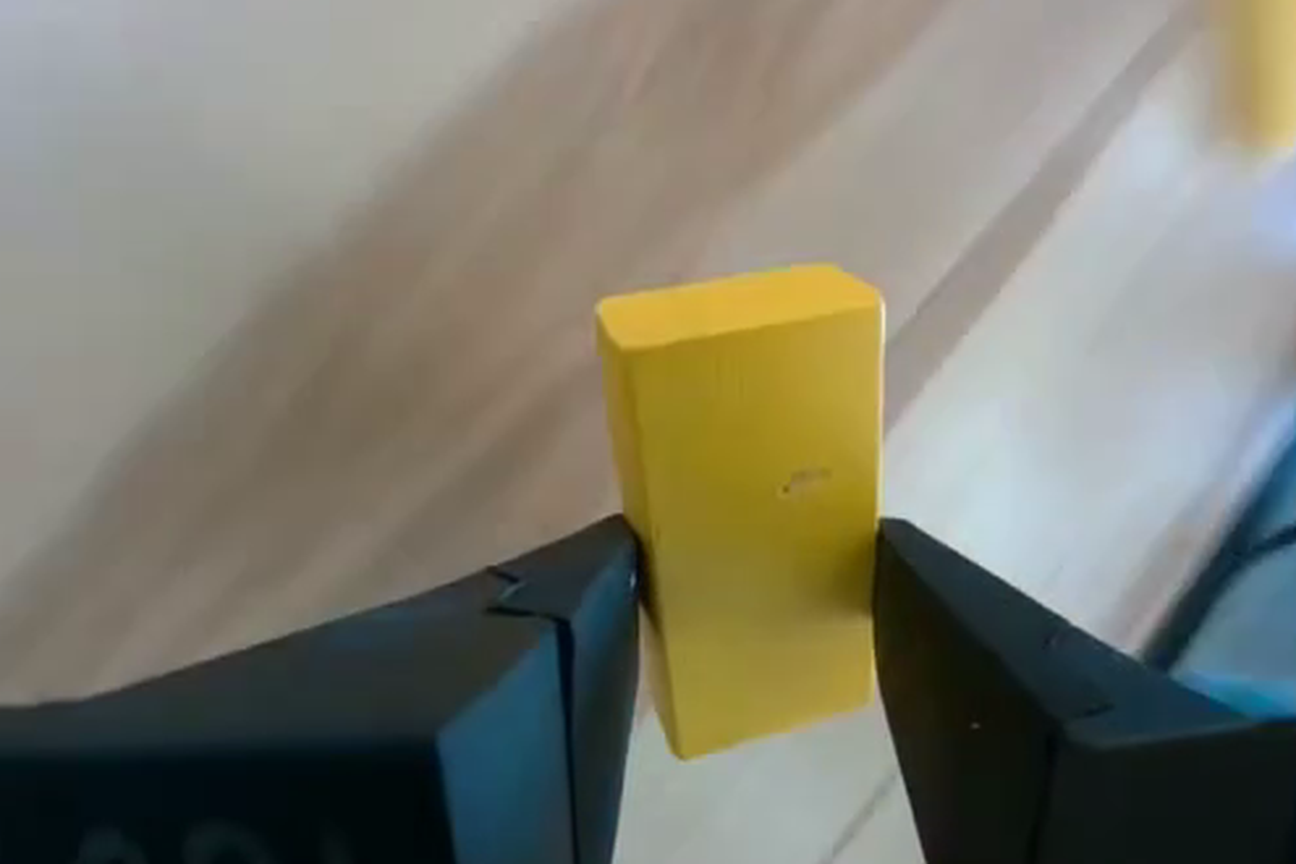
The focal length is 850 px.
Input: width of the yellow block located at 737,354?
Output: 0.028 m.
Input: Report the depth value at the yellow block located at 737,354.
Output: 0.085 m.
